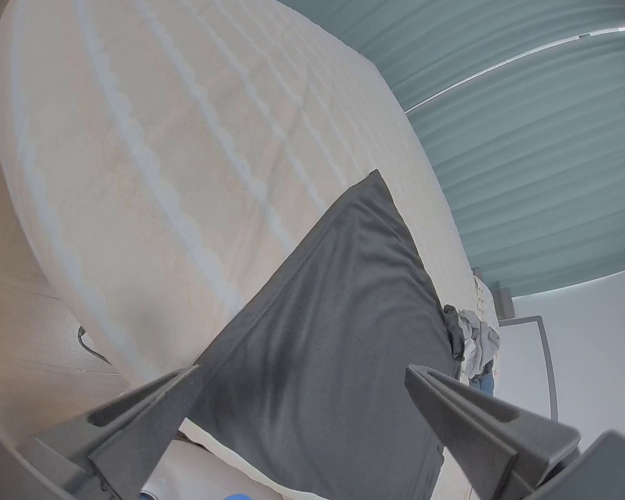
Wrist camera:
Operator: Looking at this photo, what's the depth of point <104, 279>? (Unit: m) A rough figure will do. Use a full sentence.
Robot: Looking through the camera, point <104, 279> is about 0.10 meters away.
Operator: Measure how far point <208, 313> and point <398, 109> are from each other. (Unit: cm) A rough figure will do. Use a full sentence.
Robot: As the crow flies, point <208, 313> to point <398, 109> is 126 centimeters.
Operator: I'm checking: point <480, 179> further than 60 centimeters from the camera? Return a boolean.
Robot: True
